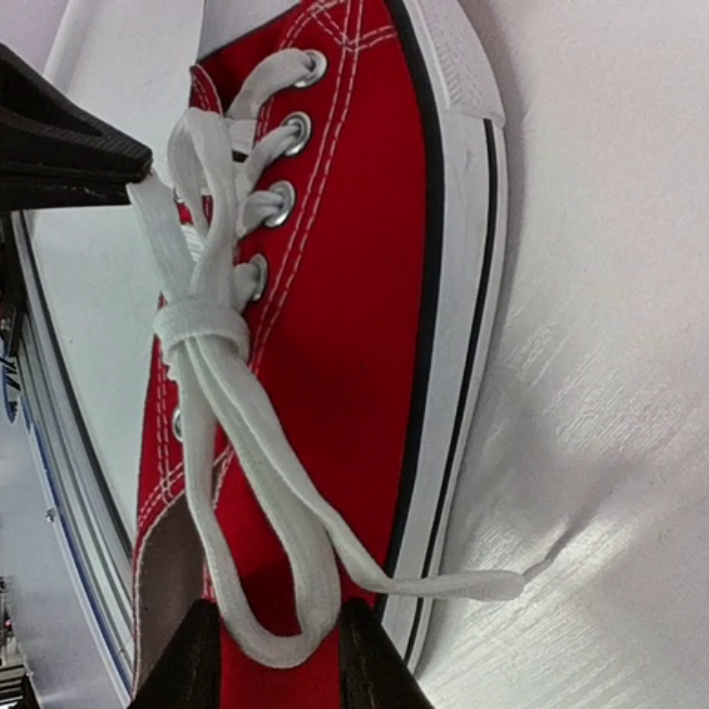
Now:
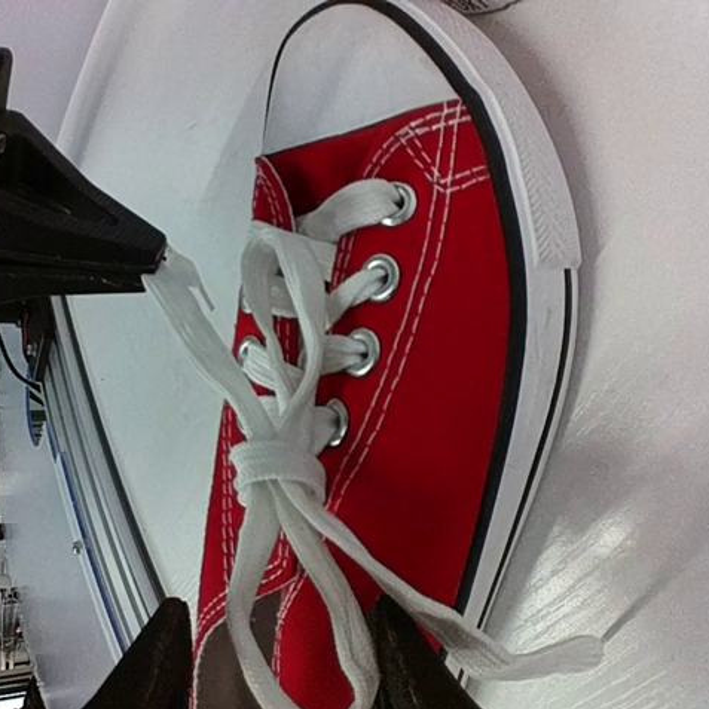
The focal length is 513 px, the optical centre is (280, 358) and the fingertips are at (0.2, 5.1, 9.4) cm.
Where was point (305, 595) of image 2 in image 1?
[234, 472]
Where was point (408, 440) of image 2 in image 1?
[327, 280]
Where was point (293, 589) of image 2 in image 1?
[221, 465]
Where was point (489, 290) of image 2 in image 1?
[401, 131]
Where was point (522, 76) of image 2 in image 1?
out of view
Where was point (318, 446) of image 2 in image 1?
[241, 302]
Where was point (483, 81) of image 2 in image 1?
out of view
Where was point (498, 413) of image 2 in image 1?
[423, 251]
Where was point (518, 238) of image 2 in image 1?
[427, 83]
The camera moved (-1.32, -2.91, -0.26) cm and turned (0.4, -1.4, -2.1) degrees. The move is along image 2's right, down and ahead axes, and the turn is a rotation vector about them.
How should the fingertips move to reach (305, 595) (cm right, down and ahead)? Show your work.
In image 1: (234, 472)
Lens distortion: too large to triangulate
Depth by eye: about 10.3 cm
Right of the camera: about 0.5 cm
Down from the camera: about 5.1 cm
From the fingertips = (right, down, depth) - fingertips = (0.5, 5.1, 10.3) - (0.2, 5.1, 9.4) = (0.3, 0.0, 0.9) cm
Between the fingers? maybe
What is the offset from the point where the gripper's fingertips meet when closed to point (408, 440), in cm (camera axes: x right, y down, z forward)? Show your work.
In image 1: (327, 280)
Lens distortion: small
Corrected for the turn = (327, 280) rotated by (-0.4, 1.4, 2.1) degrees = (342, 285)
Shift in y = 285 - 440 = -155 px
Pixels from centre = 285 - 358 = -73 px
Depth = (focal length * move down - pixels from centre * move ahead) / shift = (513 * (-2.91) - (-73) * (-0.26)) / (-155) = (-1492.83 - 18.98) / (-155) = -1511.81 / (-155) = 9.8 cm
Right of the camera = (x - centre x) * depth / focal length = (408 - 280) * 9.8 / 513 = 2.4 cm
Down from the camera = (y - centre y) * depth / focal length = (440 - 358) * 9.8 / 513 = 1.6 cm
From the fingertips = (right, down, depth) - fingertips = (2.4, 1.6, 9.8) - (0.2, 5.1, 9.4) = (2.2, -3.5, 0.4) cm
Between the fingers? no
